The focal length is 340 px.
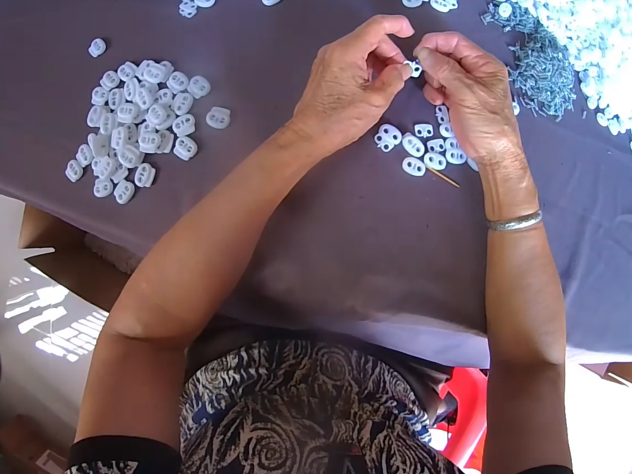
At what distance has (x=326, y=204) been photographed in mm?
302

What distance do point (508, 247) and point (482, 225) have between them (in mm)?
48

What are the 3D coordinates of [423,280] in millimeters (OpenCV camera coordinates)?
(102, 42, 316)

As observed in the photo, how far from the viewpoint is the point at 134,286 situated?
0.25 m

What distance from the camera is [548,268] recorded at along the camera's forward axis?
26.3 cm

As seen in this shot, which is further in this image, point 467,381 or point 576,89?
point 467,381

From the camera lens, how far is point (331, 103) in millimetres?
236

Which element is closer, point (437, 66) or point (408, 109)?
point (437, 66)

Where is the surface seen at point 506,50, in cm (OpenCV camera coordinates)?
(21.5, -21.2, 30.4)

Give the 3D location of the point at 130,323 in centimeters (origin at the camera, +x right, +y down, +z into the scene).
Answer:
(-14.9, 7.0, 24.0)

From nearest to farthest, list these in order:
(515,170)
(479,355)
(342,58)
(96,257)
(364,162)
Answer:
(342,58), (515,170), (364,162), (479,355), (96,257)

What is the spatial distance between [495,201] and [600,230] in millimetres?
215

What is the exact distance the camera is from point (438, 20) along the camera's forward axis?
0.30 metres

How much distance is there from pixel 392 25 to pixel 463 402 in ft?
1.47

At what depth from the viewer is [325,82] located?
0.23m

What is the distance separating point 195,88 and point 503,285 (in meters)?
0.34

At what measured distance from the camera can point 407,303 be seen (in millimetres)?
318

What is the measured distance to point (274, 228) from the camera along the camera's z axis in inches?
11.89

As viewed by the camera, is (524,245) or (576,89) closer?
(524,245)

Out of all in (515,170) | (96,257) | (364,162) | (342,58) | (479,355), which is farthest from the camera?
(96,257)

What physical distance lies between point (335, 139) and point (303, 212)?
0.254 feet

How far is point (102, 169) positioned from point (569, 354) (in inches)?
23.92

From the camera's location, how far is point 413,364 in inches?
16.18
